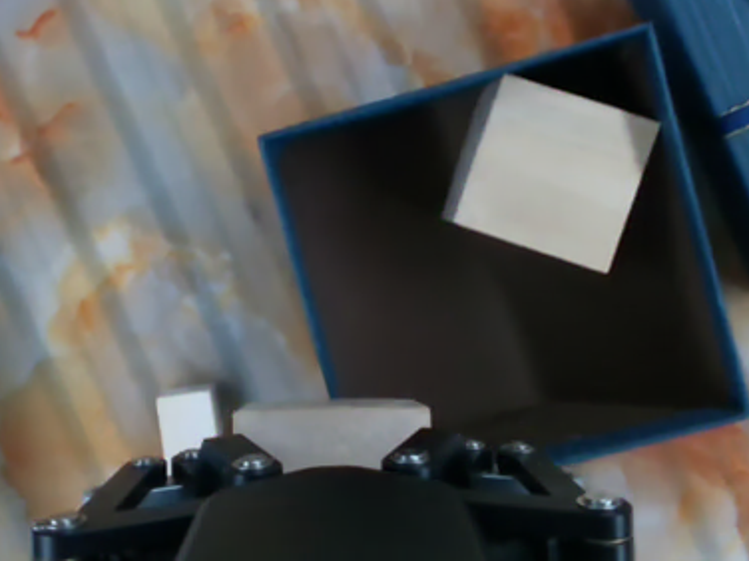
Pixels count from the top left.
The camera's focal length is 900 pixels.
How wide is the square block @ (558, 146), for grasping purposes, in meters? Answer: 0.064 metres.
Does the box @ (558, 355) or the square block @ (558, 146) sit farther from the camera? Answer: The box.
